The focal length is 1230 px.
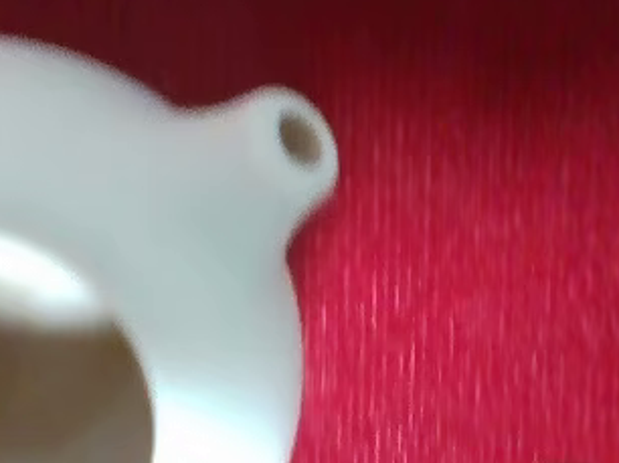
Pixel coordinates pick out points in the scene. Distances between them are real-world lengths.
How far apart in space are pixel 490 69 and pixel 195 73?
4.6 cm

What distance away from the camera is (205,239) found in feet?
0.459

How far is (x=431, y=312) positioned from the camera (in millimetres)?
203

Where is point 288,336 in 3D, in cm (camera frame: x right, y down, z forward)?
(-0.3, 1.3, 15.4)

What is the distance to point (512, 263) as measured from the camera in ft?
0.668

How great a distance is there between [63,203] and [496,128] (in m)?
0.088

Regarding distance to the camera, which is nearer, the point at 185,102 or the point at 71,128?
the point at 71,128

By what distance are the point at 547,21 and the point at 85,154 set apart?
9.0 centimetres

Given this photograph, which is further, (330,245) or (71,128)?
(330,245)

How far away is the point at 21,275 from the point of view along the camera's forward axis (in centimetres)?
18.6

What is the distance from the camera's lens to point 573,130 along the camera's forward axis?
20.1cm

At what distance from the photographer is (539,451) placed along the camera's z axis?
0.210m

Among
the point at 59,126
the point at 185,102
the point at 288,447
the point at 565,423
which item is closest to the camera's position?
the point at 59,126

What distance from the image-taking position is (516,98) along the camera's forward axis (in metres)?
0.198

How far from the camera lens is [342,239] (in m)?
0.198

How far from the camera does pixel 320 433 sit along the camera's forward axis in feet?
0.669

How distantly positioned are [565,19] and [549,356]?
0.178 ft

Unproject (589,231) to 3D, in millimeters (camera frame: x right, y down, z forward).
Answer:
(45, 0, 204)

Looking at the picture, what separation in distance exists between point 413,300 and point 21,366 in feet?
0.210

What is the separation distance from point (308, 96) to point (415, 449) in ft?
0.202

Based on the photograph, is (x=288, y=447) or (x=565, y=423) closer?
(x=288, y=447)

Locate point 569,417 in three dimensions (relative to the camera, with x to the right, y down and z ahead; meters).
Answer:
(0.043, 0.031, 0.210)

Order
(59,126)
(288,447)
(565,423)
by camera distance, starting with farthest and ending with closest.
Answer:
(565,423) > (288,447) > (59,126)
